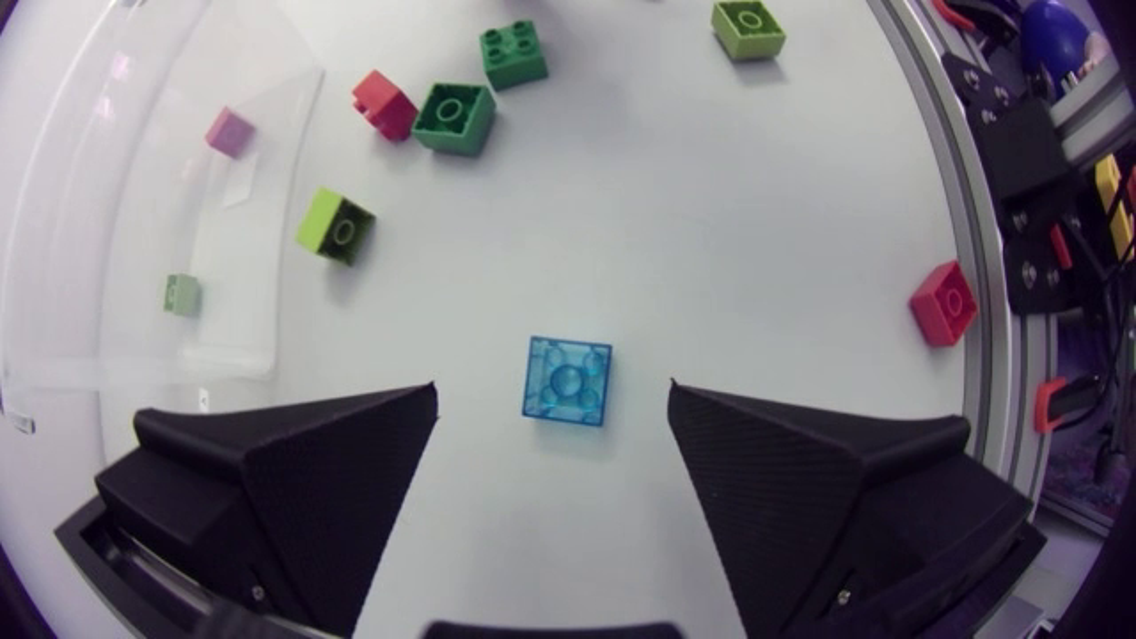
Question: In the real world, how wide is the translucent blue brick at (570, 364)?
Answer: ~1.2 inches

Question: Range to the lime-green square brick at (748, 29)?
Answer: ~6.6 inches

